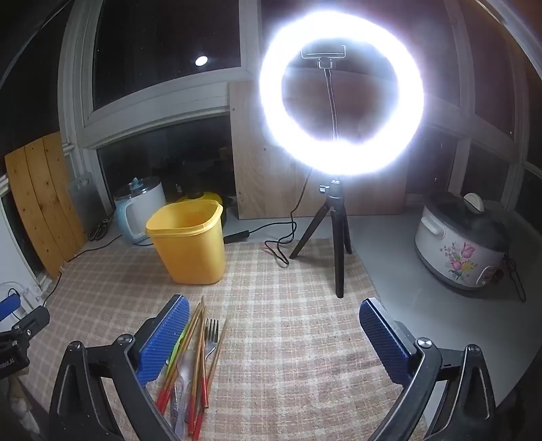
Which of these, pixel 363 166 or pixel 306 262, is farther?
pixel 306 262

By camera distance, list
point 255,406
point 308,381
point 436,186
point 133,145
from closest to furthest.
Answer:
point 255,406
point 308,381
point 133,145
point 436,186

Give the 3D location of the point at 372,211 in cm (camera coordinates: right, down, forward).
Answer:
(32.8, -7.9, 62.6)

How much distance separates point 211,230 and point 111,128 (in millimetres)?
601

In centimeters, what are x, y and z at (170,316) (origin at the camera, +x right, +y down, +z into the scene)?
(-4.9, 3.8, 8.6)

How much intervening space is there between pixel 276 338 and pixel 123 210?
0.51 metres

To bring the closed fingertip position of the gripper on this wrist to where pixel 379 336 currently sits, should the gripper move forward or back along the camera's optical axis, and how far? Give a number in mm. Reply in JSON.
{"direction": "back", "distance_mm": 49}

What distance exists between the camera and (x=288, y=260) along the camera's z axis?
465 mm

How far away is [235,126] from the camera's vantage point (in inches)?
20.02

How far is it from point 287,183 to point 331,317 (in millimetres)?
391

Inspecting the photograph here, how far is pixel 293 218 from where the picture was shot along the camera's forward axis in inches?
24.67

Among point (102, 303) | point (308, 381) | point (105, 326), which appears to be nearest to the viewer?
point (308, 381)

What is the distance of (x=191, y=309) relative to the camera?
35.5 centimetres

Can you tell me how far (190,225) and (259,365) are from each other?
1.033ft

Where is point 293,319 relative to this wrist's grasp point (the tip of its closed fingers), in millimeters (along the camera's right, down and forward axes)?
(35, 105, 205)

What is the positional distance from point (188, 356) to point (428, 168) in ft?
3.15

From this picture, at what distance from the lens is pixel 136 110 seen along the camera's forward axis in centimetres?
47.4

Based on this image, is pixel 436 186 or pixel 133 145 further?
pixel 436 186

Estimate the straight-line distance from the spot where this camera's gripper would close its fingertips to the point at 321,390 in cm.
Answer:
21.1

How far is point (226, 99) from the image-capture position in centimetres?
49.1

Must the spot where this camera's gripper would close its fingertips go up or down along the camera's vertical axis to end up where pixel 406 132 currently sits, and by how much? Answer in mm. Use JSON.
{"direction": "up", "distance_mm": 177}

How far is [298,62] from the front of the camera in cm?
46.3

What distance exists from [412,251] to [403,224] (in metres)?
0.15

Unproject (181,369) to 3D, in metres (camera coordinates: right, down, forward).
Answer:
(-0.141, 0.206, 0.251)

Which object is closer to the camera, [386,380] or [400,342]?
[400,342]

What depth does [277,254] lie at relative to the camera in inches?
19.07

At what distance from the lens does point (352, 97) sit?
46.5 centimetres
